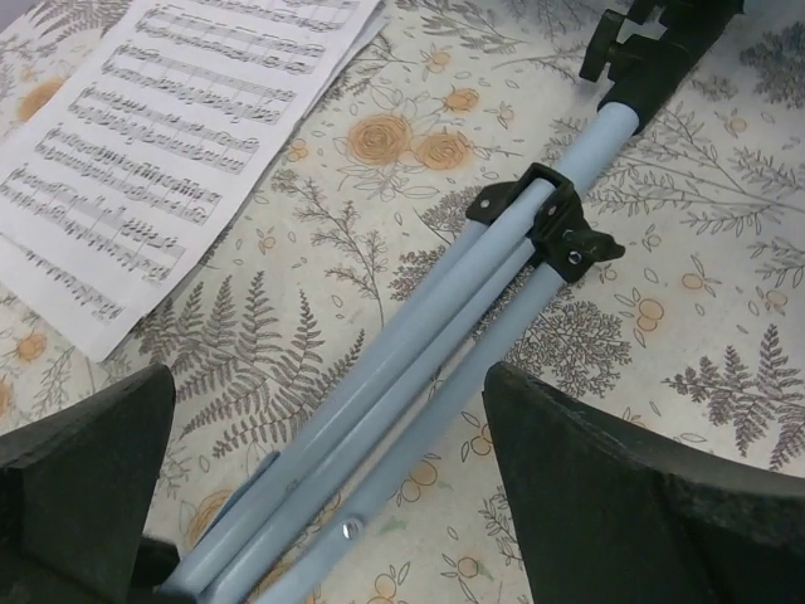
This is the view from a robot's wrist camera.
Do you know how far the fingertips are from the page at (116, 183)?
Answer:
About 28.4 cm.
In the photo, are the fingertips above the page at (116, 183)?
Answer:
No.
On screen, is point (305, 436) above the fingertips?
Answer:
No.
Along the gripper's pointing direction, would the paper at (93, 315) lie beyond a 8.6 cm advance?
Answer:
Yes.
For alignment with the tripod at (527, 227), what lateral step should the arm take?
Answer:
Right by 8.2 cm.
